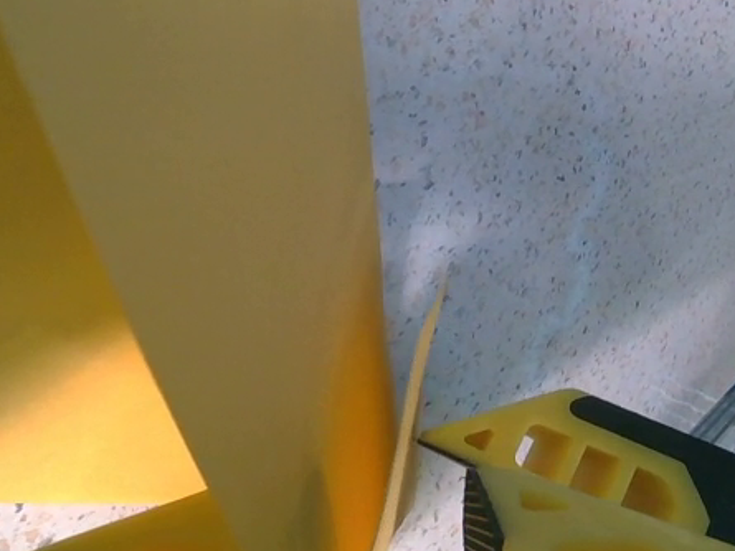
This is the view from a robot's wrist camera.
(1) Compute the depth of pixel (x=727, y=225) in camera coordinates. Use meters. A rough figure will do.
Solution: 0.36
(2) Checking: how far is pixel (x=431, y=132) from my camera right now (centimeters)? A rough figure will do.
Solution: 15
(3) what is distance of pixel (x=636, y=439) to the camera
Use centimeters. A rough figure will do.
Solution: 14
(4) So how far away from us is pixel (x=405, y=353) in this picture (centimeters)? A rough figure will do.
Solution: 17
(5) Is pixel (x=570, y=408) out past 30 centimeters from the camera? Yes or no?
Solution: no
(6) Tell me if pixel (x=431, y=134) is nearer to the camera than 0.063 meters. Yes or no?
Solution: no
